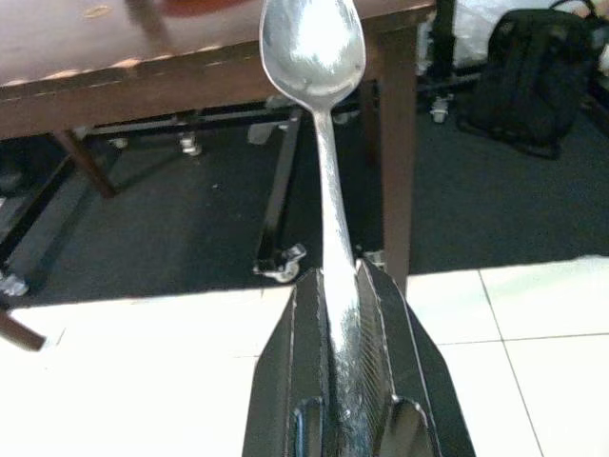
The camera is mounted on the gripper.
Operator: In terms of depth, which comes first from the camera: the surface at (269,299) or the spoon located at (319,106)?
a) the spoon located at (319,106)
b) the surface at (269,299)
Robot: a) the spoon located at (319,106)
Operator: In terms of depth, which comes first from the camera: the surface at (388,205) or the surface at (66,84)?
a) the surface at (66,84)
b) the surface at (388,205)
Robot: a) the surface at (66,84)
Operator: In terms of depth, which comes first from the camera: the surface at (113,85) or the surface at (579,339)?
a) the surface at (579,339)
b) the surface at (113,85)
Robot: b) the surface at (113,85)
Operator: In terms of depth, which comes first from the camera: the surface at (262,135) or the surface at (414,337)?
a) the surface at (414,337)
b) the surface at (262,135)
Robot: a) the surface at (414,337)
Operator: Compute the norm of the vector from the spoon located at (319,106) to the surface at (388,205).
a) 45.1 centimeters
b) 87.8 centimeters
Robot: a) 45.1 centimeters
